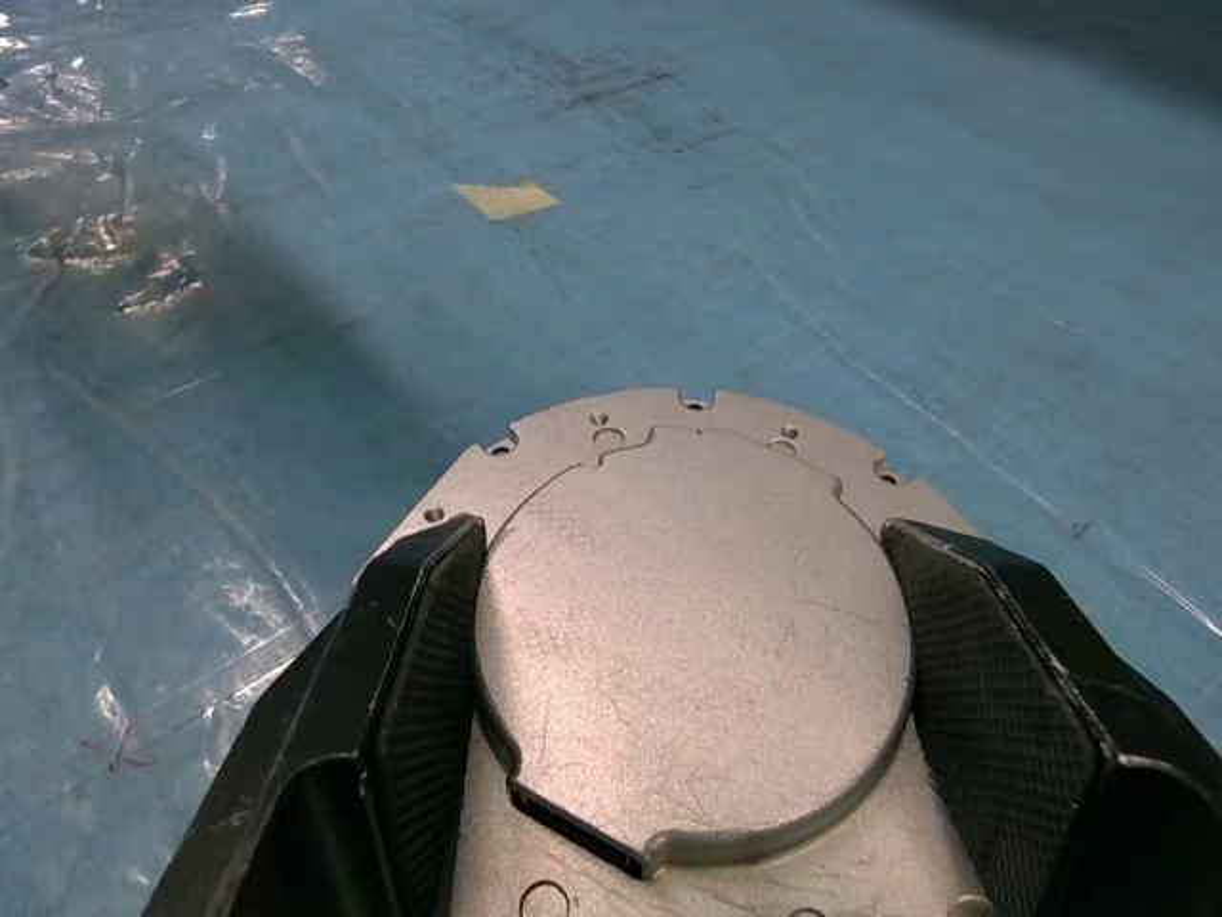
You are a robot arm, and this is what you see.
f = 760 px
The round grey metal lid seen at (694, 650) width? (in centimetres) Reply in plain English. To fit around the round grey metal lid seen at (694, 650), the fingers should spread 5.2 cm.
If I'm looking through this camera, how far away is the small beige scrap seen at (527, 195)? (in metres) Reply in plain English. The distance between the lens and the small beige scrap seen at (527, 195) is 0.249 m.
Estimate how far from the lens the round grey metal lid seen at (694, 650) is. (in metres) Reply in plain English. Seen from the camera, the round grey metal lid seen at (694, 650) lies at a depth of 0.090 m.
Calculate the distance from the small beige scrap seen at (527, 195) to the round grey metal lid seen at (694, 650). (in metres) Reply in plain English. Straight-line distance, the small beige scrap seen at (527, 195) to the round grey metal lid seen at (694, 650): 0.197 m.
